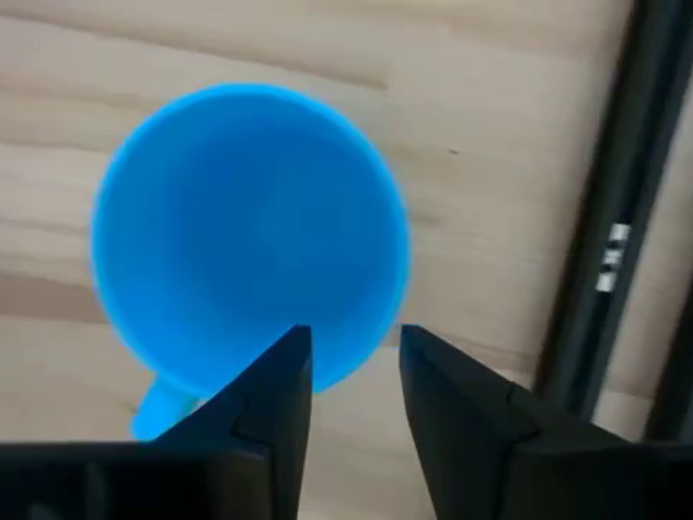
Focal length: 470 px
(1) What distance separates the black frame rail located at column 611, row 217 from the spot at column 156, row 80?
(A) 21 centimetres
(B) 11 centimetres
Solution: A
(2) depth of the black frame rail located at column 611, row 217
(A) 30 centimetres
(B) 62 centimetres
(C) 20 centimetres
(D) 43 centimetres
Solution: C
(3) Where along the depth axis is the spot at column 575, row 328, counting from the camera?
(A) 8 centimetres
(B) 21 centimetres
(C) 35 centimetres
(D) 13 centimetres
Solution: B
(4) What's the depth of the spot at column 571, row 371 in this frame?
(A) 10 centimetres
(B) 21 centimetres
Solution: B
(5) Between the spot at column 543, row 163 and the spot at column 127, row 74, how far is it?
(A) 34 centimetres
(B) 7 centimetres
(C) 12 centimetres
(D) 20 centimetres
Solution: D
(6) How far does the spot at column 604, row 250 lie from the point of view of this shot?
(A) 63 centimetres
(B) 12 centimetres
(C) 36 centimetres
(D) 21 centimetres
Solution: D
